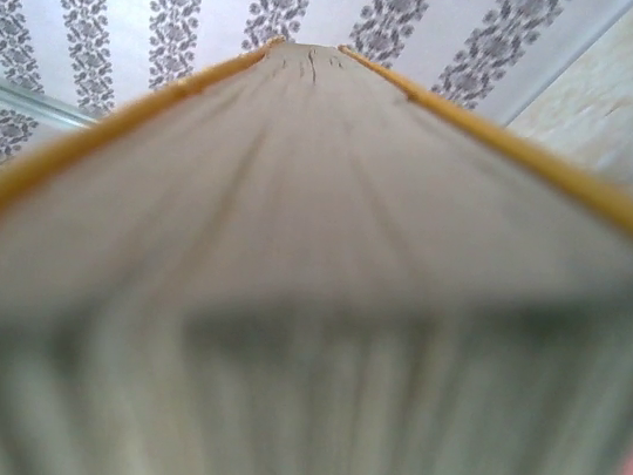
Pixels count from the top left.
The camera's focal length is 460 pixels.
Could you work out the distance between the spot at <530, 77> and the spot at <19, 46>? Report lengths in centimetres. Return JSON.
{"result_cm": 79.2}
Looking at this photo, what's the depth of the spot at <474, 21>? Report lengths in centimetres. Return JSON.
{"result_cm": 55.8}
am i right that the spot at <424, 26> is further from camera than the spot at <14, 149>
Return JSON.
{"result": false}
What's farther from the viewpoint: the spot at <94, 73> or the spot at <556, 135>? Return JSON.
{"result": "spot at <94, 73>"}
